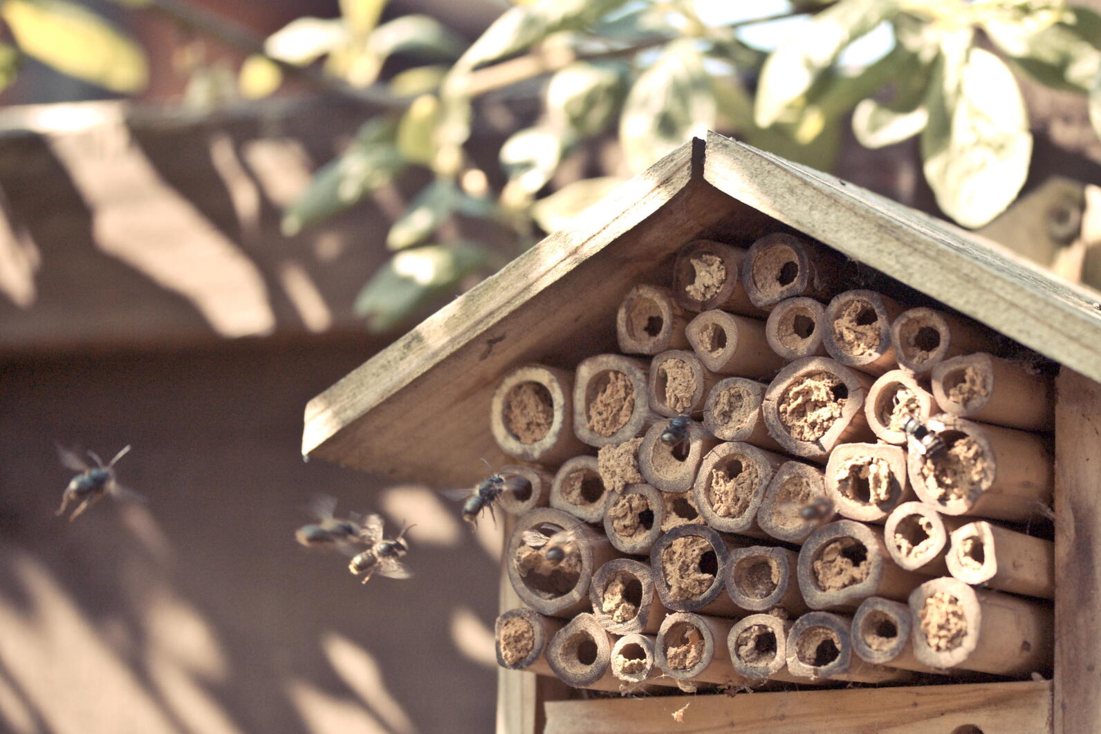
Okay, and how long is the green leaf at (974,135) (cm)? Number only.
3.6
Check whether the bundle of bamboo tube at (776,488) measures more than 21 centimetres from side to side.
No.
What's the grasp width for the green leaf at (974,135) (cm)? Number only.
2.2
